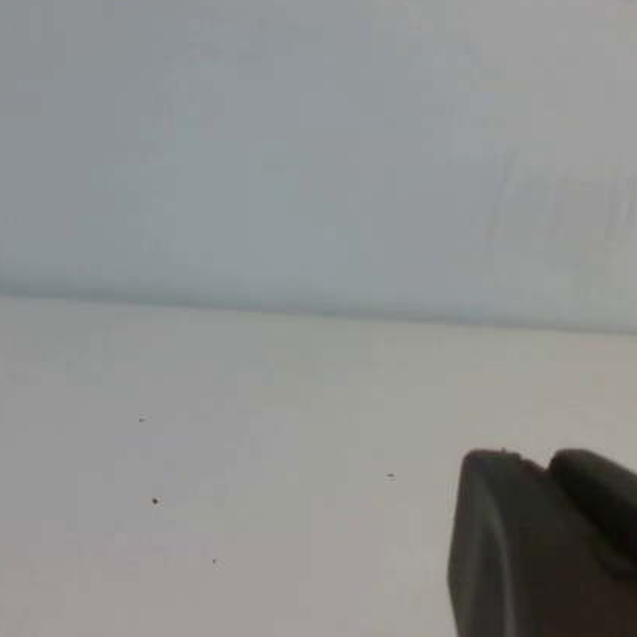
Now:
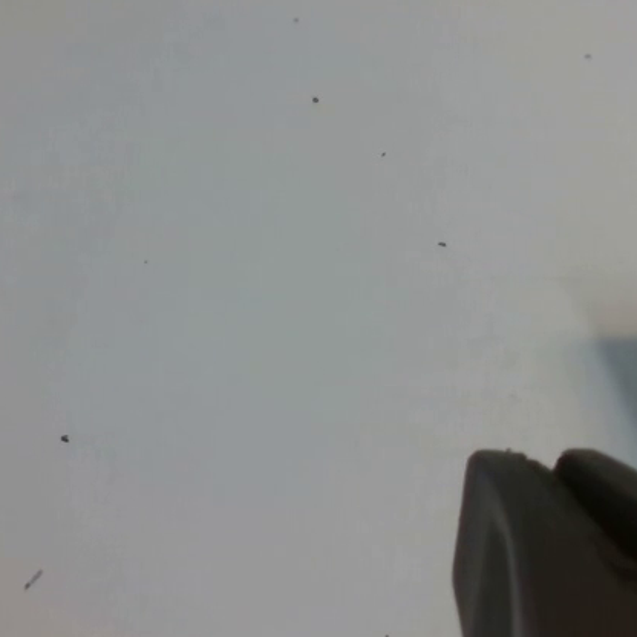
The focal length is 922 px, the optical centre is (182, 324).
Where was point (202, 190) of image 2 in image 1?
[54, 615]
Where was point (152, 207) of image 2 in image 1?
[3, 631]
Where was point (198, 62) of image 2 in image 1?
[60, 480]
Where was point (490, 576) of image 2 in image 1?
on the gripper
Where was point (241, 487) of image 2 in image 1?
out of view
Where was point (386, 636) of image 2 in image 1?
out of view
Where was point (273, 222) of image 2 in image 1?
out of view
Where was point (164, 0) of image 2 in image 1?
[33, 418]
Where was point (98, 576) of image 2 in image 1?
out of view
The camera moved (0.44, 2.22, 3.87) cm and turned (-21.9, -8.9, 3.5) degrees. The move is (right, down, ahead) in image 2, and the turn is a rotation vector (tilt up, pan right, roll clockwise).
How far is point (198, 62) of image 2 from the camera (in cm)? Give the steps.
Match in image 1: (60, 480)
Lens distortion: small
With the camera's turn undone = (60, 480) rotated by (21.9, 8.9, -3.5) degrees = (204, 125)
Disparity in y = 125 - 62 = 63 px
Pixels from centre = 125 - 324 = -199 px
Depth = (focal length * move down - pixels from centre * move ahead) / disparity = (922 * 2.22 - (-199) * 3.87) / 63 = (2046.84 - (-770.13)) / 63 = 2816.97 / 63 = 44.7 cm
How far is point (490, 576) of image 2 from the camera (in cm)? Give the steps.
Match in image 1: it moves with the camera, so can't triangulate
Depth by eye ~ 10.2 cm
